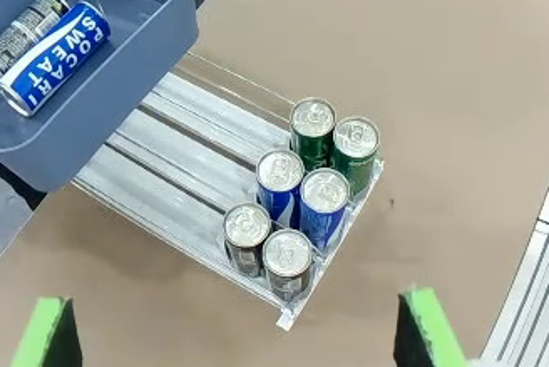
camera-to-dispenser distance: 32.9 inches
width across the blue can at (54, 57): 1.9 inches
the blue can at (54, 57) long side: 5.4 inches
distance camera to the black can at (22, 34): 25.1 inches
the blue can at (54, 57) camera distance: 24.4 inches
